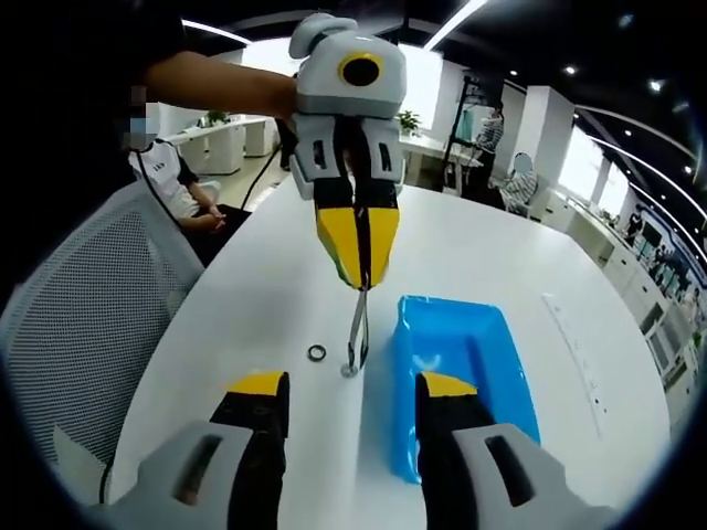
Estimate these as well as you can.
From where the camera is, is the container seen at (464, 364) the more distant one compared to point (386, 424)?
Yes
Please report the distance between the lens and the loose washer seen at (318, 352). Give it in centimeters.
Around 21.8 centimeters
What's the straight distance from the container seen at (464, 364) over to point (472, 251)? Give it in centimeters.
Around 27.2 centimeters
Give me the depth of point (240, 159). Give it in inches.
Around 113.4 inches
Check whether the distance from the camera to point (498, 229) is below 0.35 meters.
No
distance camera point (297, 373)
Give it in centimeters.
Around 19.7 centimeters
